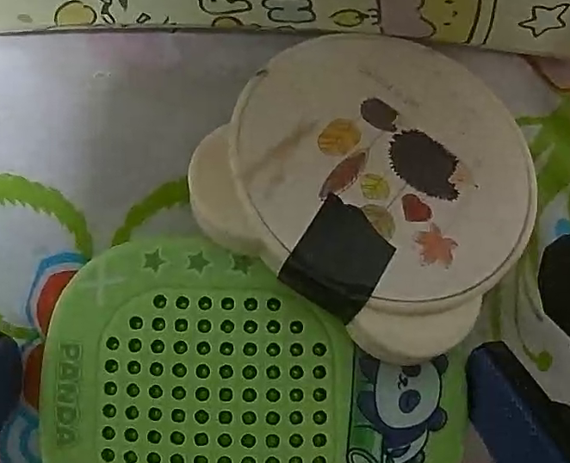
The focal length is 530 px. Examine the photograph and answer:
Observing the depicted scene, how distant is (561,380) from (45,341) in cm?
12.2

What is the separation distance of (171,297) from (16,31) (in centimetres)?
8.8

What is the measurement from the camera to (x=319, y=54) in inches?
4.89

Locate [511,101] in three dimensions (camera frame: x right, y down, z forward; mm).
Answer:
(65, -36, 138)

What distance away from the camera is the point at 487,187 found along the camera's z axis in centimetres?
11.4

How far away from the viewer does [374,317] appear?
10.0cm

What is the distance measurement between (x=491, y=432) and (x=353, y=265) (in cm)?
4.6

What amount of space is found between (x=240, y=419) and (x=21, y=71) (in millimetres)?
106

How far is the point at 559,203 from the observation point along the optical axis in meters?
0.130

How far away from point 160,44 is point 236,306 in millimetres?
74

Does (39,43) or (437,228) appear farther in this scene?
(39,43)

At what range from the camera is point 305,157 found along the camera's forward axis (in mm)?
111

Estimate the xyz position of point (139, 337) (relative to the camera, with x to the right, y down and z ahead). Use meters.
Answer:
(-0.030, 0.022, 0.105)

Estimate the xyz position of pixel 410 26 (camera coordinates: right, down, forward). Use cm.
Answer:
(3.3, -5.1, 12.4)

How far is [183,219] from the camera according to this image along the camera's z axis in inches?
4.74

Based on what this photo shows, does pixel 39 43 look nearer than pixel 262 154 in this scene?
No

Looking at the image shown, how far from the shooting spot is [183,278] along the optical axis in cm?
10.9

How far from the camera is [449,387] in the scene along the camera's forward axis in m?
0.108

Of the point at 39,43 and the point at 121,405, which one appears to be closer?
the point at 121,405

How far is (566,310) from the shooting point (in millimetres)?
99
